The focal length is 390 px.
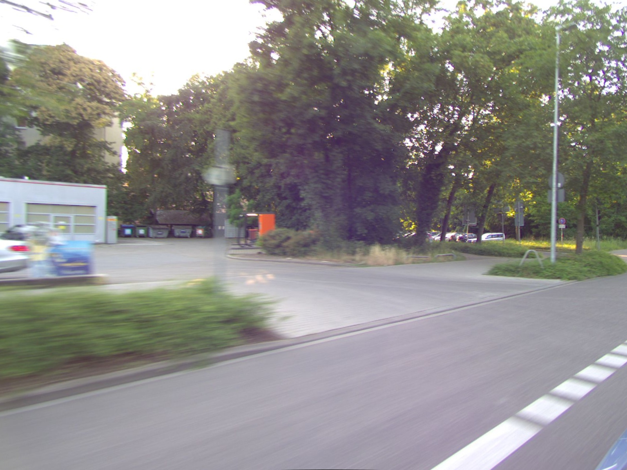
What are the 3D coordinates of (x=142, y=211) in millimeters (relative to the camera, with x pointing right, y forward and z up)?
(-19406, 45058, 2576)

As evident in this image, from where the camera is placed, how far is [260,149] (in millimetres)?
19483

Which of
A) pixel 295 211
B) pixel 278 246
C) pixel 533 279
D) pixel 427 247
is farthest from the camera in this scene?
pixel 295 211

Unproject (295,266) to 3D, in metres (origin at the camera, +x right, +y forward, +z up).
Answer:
(-0.65, 14.24, -1.10)

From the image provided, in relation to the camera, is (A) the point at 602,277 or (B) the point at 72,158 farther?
(B) the point at 72,158

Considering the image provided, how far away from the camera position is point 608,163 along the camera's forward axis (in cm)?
1597

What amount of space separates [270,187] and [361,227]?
1306cm

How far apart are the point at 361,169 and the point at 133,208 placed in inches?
1299

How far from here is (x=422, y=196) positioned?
22.9 metres

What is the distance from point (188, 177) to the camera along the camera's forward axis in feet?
142

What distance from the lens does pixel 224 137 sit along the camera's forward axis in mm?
5838

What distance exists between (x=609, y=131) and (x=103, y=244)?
93.8ft

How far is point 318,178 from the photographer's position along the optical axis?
17576 millimetres

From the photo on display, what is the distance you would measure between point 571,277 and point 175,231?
42574 millimetres

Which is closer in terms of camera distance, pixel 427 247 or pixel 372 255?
pixel 372 255

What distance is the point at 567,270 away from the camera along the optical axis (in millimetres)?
12623

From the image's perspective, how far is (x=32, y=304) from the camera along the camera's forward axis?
437 centimetres

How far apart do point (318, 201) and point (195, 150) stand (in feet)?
112

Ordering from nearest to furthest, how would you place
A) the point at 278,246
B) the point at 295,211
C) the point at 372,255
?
the point at 372,255, the point at 278,246, the point at 295,211

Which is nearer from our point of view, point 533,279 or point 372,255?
point 533,279

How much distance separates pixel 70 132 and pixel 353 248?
34.7m

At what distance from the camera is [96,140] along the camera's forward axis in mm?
43068

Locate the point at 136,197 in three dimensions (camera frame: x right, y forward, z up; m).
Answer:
(-20.26, 45.53, 4.13)
